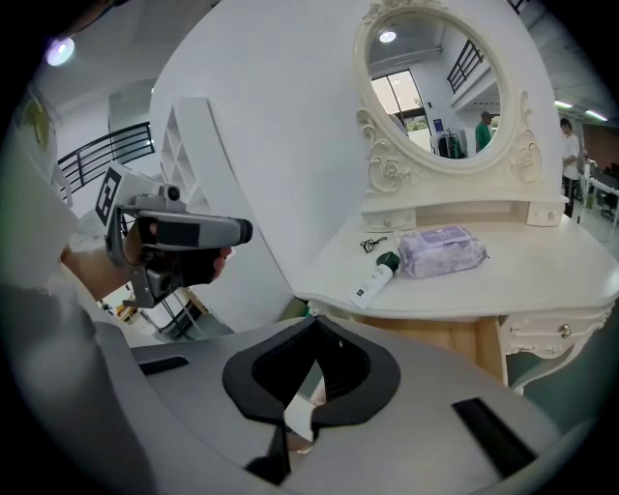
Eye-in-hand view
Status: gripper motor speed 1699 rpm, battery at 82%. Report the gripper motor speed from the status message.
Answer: The gripper motor speed is 1699 rpm.
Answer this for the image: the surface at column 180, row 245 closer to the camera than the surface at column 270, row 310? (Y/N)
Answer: Y
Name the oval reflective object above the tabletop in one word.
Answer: Mirror
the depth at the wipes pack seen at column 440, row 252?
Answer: Looks like 21.2 centimeters.
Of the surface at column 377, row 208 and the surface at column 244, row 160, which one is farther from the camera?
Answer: The surface at column 244, row 160 is deeper.
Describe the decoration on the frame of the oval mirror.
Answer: Carved floral scrollwork
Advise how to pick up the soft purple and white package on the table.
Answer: Grip it gently around the middle so the soft packaging isn't crushed or torn.
